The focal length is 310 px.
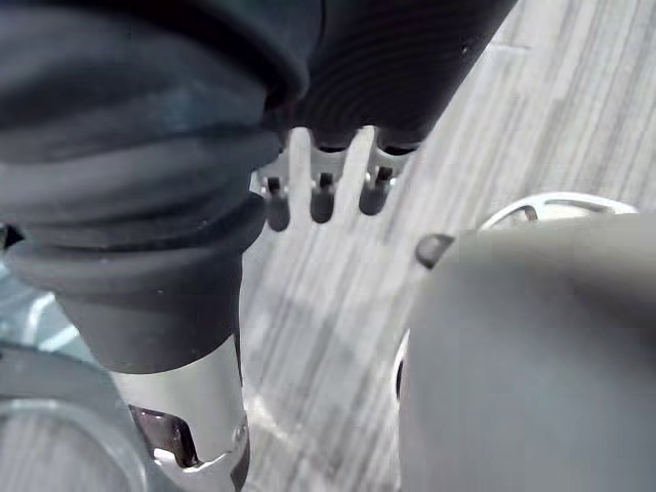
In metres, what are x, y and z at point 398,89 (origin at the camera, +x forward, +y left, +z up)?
(0.079, -0.020, 0.043)

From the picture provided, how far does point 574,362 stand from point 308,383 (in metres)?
0.573

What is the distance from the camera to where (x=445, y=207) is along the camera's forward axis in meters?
0.559

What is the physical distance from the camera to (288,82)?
0.183 ft

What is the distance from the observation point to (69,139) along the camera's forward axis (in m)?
0.042

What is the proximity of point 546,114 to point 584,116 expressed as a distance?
5.3 centimetres

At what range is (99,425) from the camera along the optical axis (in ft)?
1.332

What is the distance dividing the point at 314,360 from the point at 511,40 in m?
0.691

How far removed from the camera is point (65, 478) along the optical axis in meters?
0.340

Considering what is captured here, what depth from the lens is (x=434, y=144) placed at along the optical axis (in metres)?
0.575

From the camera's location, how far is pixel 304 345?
2.096 ft

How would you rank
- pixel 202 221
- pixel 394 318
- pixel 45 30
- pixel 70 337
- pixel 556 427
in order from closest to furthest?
pixel 45 30 < pixel 202 221 < pixel 556 427 < pixel 70 337 < pixel 394 318

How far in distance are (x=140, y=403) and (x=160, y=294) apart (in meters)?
0.030

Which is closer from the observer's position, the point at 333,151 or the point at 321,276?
the point at 333,151

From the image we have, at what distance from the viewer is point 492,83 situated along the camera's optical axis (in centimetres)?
54.7

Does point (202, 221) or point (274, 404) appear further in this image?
point (274, 404)

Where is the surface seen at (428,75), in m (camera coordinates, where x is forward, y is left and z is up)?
(0.075, -0.027, 0.044)

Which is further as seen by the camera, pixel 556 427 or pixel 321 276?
pixel 321 276

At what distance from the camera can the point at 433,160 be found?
0.574 m

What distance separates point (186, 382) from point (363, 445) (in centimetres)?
61.1

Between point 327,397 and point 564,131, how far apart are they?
0.624 meters

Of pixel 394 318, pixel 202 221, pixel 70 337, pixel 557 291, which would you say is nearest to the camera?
pixel 202 221

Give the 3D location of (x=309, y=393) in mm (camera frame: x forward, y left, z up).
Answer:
(628, 21, -272)
